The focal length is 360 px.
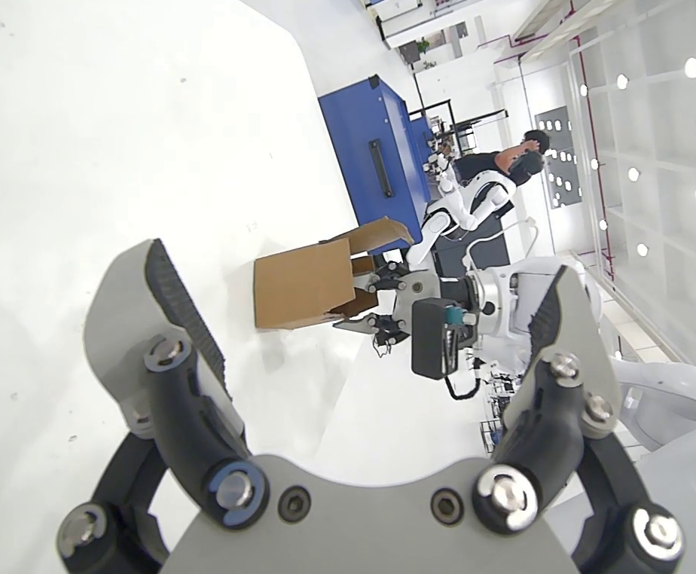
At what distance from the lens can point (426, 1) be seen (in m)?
5.253

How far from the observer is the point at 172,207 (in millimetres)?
318

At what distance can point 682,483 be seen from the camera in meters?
0.337

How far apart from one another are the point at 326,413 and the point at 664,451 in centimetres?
40.2

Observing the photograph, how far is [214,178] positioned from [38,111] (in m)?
0.167

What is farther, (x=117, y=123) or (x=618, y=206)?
(x=618, y=206)

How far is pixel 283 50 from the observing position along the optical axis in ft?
2.017

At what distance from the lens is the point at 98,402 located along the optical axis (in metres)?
0.232

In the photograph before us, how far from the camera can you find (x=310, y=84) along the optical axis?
2.303 feet

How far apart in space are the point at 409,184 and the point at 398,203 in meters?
0.057

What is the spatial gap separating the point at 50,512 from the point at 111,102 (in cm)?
27.9

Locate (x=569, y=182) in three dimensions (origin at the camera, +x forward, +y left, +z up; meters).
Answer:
(6.630, -4.346, 2.034)

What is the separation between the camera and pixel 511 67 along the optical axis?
20.656ft

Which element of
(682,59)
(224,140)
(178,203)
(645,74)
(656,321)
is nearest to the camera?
(178,203)

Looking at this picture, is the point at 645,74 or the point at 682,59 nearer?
the point at 682,59

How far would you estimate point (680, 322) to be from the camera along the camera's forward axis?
5565 millimetres

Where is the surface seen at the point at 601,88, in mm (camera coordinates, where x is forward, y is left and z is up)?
(5877, -4631, 3608)

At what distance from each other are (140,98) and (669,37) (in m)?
7.164

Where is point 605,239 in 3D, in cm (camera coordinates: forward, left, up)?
(674.8, -514.3, 91.8)

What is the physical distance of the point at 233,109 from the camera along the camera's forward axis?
43.9 cm

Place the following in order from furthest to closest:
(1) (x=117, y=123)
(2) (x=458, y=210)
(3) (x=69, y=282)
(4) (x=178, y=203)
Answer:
(2) (x=458, y=210) → (4) (x=178, y=203) → (1) (x=117, y=123) → (3) (x=69, y=282)

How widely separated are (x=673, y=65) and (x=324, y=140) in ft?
22.072

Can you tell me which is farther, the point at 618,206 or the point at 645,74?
the point at 618,206
